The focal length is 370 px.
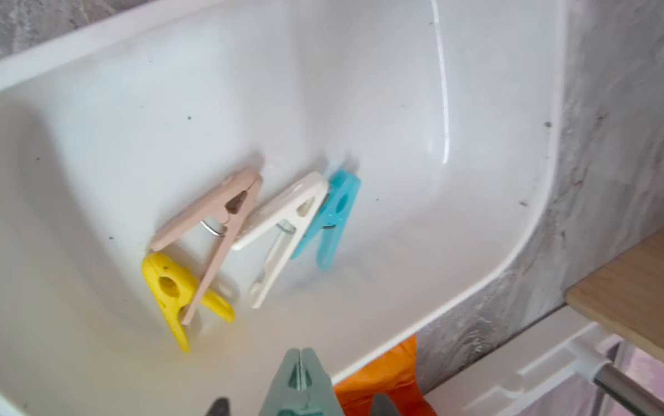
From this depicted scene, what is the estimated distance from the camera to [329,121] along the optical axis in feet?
0.651

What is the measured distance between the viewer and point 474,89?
20.5 cm

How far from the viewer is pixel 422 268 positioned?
216 mm

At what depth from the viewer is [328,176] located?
0.690 feet

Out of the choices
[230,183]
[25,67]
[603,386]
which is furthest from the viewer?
[603,386]

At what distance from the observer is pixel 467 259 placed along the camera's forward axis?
21.3cm

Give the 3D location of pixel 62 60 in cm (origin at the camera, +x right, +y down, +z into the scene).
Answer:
(-6.5, -3.4, 8.5)

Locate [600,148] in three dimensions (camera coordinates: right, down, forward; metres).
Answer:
(0.221, -0.047, 0.329)

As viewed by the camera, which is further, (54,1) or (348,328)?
(348,328)

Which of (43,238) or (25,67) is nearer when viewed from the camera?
(25,67)

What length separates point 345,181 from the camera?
0.676 ft

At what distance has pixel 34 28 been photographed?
0.414ft

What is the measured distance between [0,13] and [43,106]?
0.031 meters

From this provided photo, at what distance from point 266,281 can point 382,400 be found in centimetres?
12.5

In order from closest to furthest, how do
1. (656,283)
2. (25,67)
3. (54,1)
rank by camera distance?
(25,67)
(54,1)
(656,283)

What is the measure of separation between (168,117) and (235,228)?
0.058m

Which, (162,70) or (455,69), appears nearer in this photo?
(162,70)

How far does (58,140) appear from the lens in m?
0.142

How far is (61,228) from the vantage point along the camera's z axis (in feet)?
0.496

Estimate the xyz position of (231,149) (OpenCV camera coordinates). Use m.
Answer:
(-0.050, -0.027, 0.179)

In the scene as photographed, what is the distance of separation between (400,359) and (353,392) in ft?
0.148

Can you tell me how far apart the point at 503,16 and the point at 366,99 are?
7.0cm

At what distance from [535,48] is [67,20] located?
0.637ft
